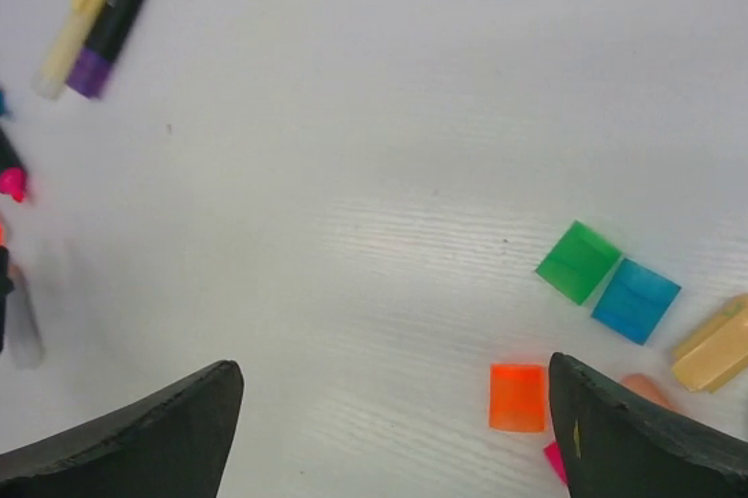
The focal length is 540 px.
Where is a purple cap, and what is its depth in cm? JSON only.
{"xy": [89, 74], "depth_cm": 38.3}
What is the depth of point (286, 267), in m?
0.32
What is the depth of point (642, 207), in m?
0.24
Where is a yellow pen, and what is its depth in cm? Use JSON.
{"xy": [62, 61], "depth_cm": 40.2}
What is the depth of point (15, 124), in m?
0.44
